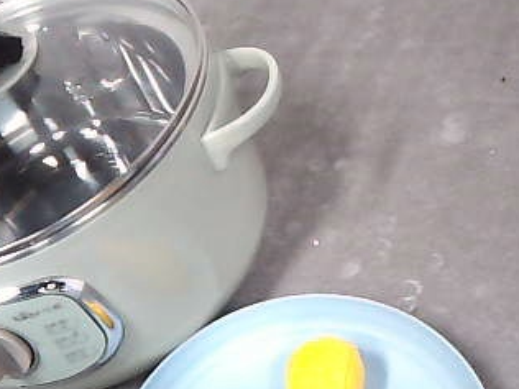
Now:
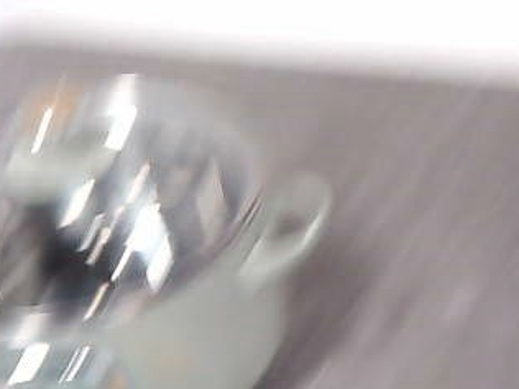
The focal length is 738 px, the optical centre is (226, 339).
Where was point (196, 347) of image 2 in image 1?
[173, 244]
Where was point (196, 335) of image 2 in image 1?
[170, 231]
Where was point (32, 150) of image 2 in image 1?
out of view
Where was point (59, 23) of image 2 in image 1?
out of view
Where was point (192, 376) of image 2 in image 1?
[177, 276]
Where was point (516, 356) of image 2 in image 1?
out of view
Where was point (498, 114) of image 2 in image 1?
out of view
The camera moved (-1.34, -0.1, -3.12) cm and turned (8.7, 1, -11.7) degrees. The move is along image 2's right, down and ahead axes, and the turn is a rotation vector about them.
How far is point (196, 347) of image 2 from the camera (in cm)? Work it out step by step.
Match in image 1: (173, 244)
Lens distortion: small
Corrected for the turn = (173, 244) rotated by (-8.7, -1, 11.7) degrees = (169, 346)
Shift in x = 169 - 196 = -27 px
Pixels from centre = 169 - 226 = -57 px
Depth = (focal length * move right - pixels from centre * move ahead) / shift = (738 * (-1.34) - (-57) * (-3.12)) / (-27) = (-988.92 - 177.84) / (-27) = -1166.76 / (-27) = 43.2 cm
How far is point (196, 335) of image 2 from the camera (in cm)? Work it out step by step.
Match in image 1: (170, 231)
Lens distortion: small
Corrected for the turn = (170, 231) rotated by (-8.7, -1, 11.7) degrees = (169, 333)
Shift in x = 169 - 196 = -27 px
Pixels from centre = 169 - 226 = -57 px
Depth = (focal length * move right - pixels from centre * move ahead) / shift = (738 * (-1.34) - (-57) * (-3.12)) / (-27) = (-988.92 - 177.84) / (-27) = -1166.76 / (-27) = 43.2 cm
